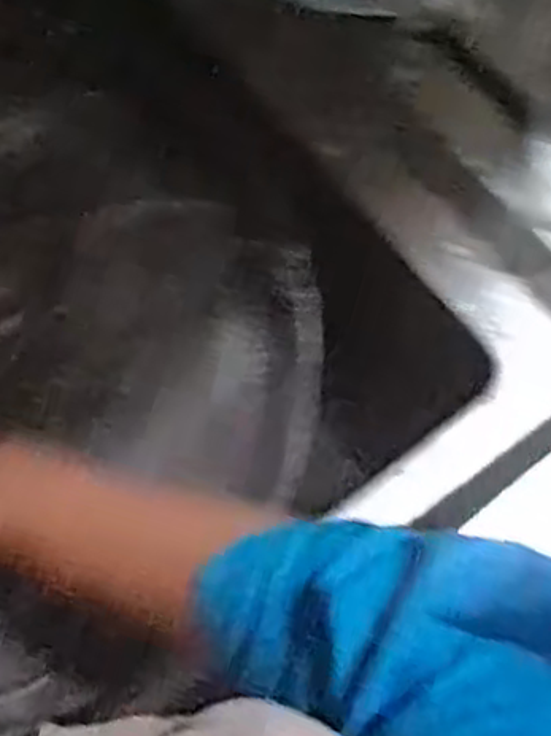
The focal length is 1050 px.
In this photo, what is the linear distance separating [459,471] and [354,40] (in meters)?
0.26

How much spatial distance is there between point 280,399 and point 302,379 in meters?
0.01

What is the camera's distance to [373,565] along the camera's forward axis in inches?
14.83

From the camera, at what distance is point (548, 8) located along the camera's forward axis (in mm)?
610

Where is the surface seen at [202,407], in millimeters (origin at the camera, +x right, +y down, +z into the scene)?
(-36, 19, 518)

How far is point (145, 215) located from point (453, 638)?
26.1 centimetres

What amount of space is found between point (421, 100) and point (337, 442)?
0.21 metres

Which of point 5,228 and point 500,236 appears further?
point 500,236

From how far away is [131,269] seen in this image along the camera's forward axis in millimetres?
521

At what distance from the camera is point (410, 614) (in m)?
0.36

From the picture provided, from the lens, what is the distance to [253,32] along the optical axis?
626 mm

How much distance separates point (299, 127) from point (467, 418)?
19.4cm

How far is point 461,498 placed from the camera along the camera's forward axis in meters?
0.56

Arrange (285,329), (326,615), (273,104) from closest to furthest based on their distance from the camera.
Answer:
1. (326,615)
2. (285,329)
3. (273,104)

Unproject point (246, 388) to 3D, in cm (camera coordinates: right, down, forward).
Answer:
(-1.5, 0.9, 51.6)

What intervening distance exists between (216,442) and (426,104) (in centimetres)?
25.3

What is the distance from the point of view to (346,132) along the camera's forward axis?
0.63m

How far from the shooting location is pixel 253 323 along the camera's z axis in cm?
51.8

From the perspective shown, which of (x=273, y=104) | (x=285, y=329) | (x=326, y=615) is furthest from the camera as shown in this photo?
(x=273, y=104)

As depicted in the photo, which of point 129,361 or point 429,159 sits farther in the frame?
point 429,159

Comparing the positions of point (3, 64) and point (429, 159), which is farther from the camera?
point (429, 159)

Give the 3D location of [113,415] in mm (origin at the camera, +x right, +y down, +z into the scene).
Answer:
(-80, 23, 518)

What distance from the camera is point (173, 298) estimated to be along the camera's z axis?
522 millimetres
